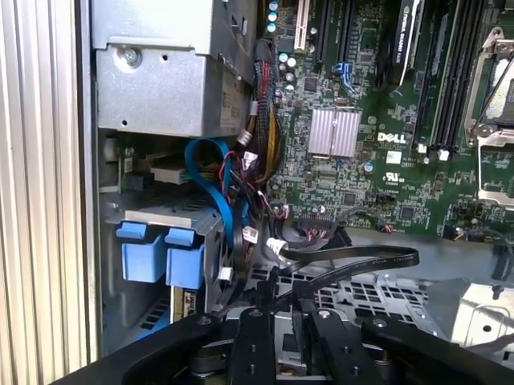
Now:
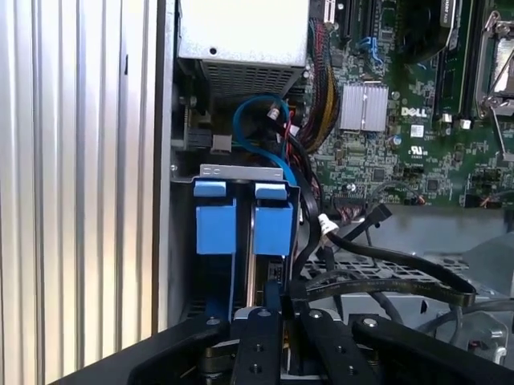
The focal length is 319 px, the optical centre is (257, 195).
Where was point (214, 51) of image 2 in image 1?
[125, 123]
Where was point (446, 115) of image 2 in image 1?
[420, 146]
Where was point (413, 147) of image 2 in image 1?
[388, 174]
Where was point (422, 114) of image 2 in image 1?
[401, 140]
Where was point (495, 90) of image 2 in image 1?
[488, 117]
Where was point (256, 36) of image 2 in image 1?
[159, 110]
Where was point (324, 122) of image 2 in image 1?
[268, 159]
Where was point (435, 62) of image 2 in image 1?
[419, 86]
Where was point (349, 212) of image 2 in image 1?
[316, 233]
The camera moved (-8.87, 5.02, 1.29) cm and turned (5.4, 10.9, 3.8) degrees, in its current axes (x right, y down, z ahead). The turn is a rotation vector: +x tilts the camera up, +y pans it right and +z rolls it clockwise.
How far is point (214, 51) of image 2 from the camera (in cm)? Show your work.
Match in image 1: (125, 123)
Lens distortion: small
Corrected for the turn = (125, 123) rotated by (-5.4, -10.9, -3.8) degrees = (46, 160)
Shift in x = 46 - 214 = -168 px
Pixels from centre = 46 - 257 = -211 px
Depth = (focal length · move right - pixels from centre · move ahead) / shift = (319 · (-8.87) - (-211) · 1.29) / (-168) = (-2829.53 - (-272.19)) / (-168) = -2557.34 / (-168) = 15.2 cm
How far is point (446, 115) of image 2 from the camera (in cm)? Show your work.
Match in image 1: (420, 146)
Lens distortion: small
Corrected for the turn = (420, 146) rotated by (-5.4, -10.9, -3.8) degrees = (346, 171)
Shift in x = 346 - 446 = -100 px
Pixels from centre = 346 - 257 = 89 px
Depth = (focal length · move right - pixels from centre · move ahead) / shift = (319 · (-8.87) - 89 · 1.29) / (-100) = (-2829.53 - 114.81) / (-100) = -2944.34 / (-100) = 29.4 cm
